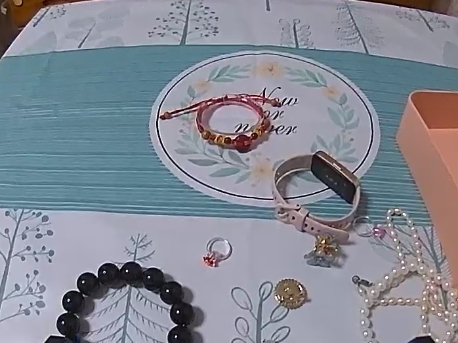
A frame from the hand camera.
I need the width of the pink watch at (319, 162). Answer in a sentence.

Measured across, the pink watch at (319, 162) comes to 6.8 cm.

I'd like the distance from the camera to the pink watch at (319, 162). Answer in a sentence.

Seen from the camera, the pink watch at (319, 162) lies at a depth of 29.9 cm.

